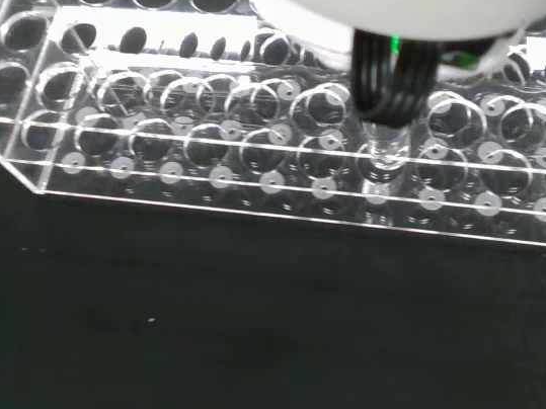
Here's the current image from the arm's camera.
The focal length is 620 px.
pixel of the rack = (219, 190)
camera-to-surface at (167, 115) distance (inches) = 11.7
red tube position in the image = Not visible
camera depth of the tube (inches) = 11.0
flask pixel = Not in frame
